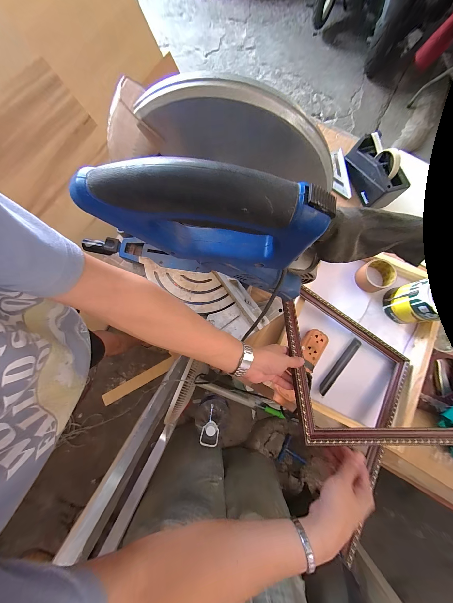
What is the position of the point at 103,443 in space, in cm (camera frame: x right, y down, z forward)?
(-72.1, 83.4, 119.3)

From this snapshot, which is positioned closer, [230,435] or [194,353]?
[194,353]

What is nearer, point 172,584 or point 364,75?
point 172,584

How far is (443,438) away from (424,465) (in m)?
0.249

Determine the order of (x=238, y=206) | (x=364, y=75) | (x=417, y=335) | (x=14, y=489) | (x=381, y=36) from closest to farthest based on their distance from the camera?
1. (x=238, y=206)
2. (x=14, y=489)
3. (x=417, y=335)
4. (x=381, y=36)
5. (x=364, y=75)

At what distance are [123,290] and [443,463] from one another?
2.745 feet

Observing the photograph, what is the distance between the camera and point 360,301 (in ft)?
1.929

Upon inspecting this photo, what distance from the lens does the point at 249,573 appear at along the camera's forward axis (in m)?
0.248

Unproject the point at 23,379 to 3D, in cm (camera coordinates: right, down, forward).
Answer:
(-24.4, 9.4, 24.4)

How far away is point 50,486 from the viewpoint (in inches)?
41.48

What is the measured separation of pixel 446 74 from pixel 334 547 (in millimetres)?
2928

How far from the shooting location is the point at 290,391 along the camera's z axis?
481mm

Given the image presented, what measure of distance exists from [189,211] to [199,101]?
9.9cm

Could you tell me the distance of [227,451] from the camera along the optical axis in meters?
1.119

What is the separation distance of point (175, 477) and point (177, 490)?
0.055 m

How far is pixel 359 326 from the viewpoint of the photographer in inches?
20.93

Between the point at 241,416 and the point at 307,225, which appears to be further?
the point at 241,416

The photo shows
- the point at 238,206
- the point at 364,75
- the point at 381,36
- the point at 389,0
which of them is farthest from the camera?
the point at 364,75

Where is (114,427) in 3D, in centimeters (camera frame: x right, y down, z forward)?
(-67.9, 76.6, 123.4)

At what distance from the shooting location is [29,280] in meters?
0.192

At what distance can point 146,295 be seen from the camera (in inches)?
10.89

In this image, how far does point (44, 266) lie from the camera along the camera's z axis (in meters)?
0.195

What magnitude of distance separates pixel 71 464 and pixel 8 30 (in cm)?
192.2
